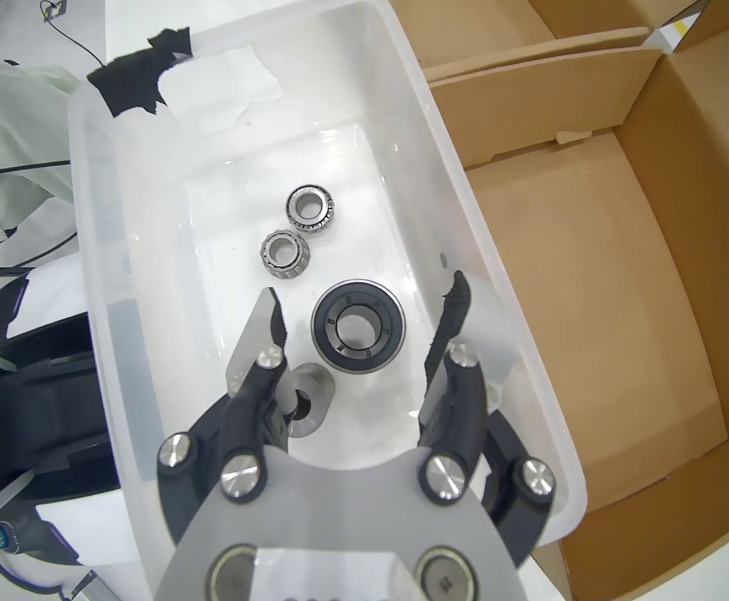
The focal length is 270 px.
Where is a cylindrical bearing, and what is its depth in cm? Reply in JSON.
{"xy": [285, 251], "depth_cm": 22.0}
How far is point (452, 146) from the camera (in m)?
0.128
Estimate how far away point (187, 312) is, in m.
0.221
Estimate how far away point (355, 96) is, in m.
0.211
